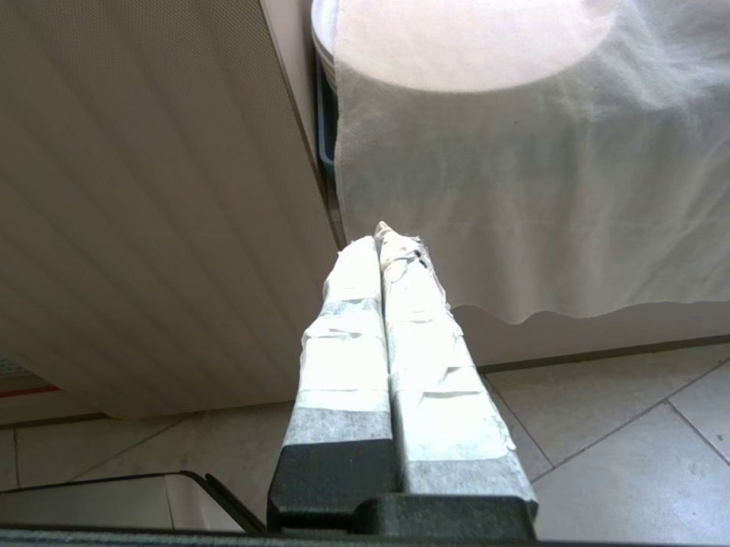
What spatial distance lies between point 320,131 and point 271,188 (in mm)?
64

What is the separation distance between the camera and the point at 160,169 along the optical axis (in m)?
0.318

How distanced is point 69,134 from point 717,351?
32.15 inches

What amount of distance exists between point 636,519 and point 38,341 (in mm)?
725

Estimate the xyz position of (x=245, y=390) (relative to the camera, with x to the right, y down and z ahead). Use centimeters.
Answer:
(-16.4, 15.8, 65.3)

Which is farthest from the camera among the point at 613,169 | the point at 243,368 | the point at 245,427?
the point at 245,427

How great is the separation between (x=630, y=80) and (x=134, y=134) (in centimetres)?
33.9

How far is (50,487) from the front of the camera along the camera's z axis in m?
0.480

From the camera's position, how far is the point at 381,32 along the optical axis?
38.5 centimetres

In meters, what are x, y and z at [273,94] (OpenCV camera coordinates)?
(-0.054, -0.104, 0.281)

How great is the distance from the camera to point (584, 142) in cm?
36.0

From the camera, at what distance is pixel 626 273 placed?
0.494 meters

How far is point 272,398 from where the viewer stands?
68.7 centimetres

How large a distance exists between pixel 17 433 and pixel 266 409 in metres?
0.443

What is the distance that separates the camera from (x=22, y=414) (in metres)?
0.730

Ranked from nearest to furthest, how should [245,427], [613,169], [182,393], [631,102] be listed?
1. [631,102]
2. [613,169]
3. [182,393]
4. [245,427]

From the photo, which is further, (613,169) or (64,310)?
(64,310)

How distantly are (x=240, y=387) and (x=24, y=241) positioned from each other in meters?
0.342

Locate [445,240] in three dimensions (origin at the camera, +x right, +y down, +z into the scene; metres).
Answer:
(0.070, -0.029, 0.434)

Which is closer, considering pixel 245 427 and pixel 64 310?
pixel 64 310

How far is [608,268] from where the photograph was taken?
1.570ft

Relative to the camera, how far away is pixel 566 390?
698mm
